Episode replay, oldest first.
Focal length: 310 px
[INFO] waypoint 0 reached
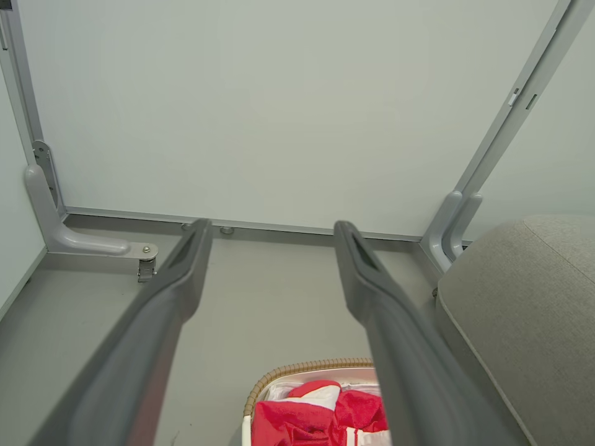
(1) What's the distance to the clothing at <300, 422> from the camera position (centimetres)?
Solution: approx. 38.0 centimetres
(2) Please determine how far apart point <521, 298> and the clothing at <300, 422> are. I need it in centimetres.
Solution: approx. 39.1 centimetres
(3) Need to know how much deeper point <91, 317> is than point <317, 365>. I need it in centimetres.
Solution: approx. 11.9 centimetres
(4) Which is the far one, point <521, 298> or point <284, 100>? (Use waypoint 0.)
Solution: point <284, 100>
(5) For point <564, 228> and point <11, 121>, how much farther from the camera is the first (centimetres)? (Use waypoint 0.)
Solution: approx. 12.9 centimetres
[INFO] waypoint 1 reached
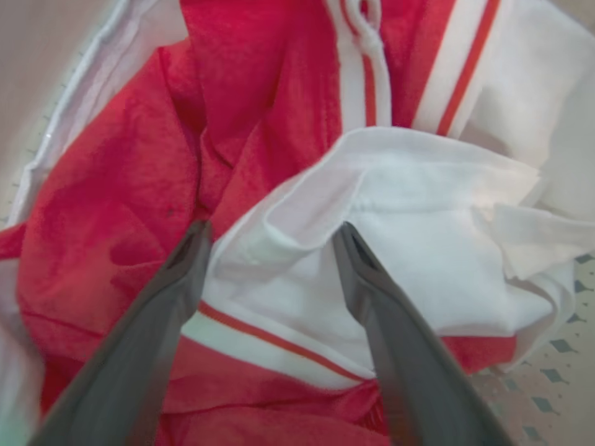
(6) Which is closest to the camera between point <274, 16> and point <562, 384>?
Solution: point <274, 16>
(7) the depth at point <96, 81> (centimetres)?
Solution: approx. 10.5 centimetres
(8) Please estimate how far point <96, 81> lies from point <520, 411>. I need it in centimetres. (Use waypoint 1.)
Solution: approx. 22.5 centimetres
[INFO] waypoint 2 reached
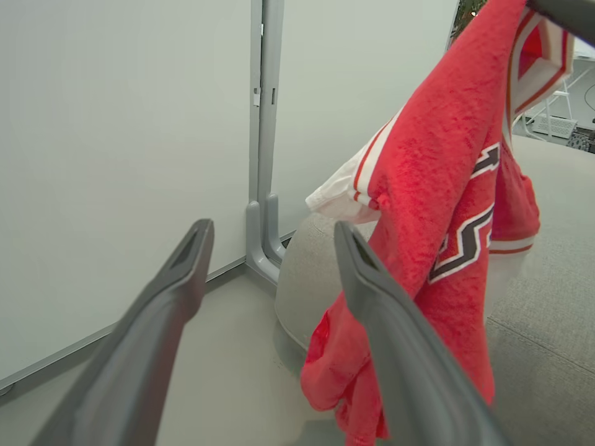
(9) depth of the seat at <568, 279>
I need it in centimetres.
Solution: approx. 40.0 centimetres
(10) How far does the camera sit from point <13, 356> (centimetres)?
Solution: approx. 45.6 centimetres
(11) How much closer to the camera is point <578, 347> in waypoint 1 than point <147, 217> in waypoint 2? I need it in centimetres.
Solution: 42.6 centimetres
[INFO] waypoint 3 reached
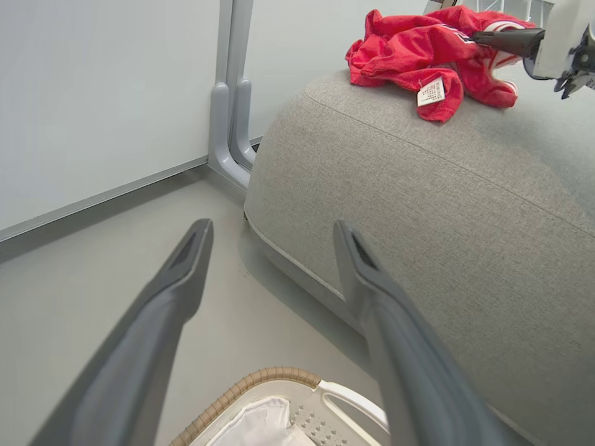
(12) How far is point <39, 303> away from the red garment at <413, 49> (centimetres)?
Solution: approx. 61.6 centimetres
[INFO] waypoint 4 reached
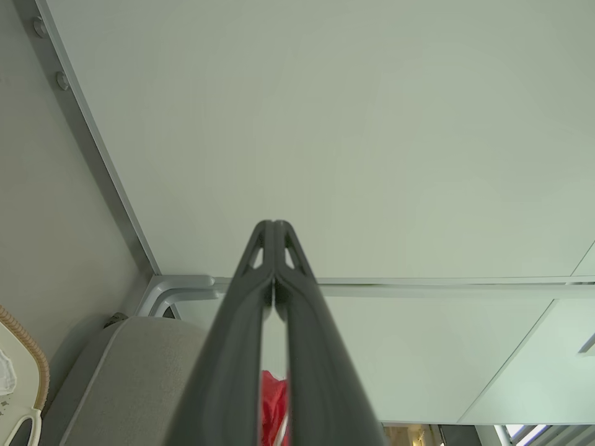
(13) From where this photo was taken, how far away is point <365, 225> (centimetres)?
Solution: approx. 76.5 centimetres
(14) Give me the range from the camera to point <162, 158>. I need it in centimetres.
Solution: approx. 64.2 centimetres
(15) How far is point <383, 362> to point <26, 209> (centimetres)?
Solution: approx. 117.4 centimetres
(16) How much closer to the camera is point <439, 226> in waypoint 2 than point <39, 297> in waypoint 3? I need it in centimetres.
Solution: 26.1 centimetres
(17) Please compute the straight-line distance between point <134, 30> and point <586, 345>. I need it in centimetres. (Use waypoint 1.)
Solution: approx. 21.8 centimetres
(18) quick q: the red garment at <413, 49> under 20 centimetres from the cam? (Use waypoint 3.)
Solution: no
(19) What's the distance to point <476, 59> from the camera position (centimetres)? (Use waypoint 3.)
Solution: approx. 37.0 centimetres
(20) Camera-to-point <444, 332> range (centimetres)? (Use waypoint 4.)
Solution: approx. 102.5 centimetres
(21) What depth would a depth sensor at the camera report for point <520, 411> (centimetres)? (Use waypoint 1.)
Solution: approx. 14.1 centimetres
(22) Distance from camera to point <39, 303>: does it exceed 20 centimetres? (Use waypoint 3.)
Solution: yes
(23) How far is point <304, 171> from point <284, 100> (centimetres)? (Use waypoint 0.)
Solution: approx. 17.3 centimetres
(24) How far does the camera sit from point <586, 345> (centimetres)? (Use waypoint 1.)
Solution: approx. 12.7 centimetres
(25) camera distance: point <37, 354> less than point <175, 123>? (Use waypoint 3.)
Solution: yes
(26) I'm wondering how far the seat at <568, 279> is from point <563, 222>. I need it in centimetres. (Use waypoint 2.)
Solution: approx. 16.3 centimetres
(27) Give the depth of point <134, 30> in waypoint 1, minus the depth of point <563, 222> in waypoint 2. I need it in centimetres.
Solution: -40.8 centimetres
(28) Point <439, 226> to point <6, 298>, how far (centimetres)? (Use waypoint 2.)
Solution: approx. 59.4 centimetres
